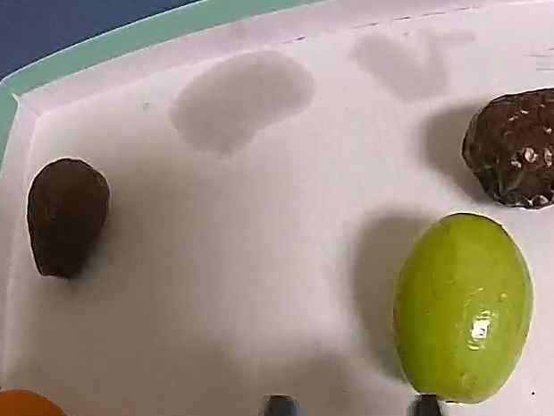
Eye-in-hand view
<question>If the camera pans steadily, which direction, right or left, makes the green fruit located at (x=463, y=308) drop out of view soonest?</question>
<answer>Left.</answer>
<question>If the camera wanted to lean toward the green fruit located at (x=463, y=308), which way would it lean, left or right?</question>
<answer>Right.</answer>
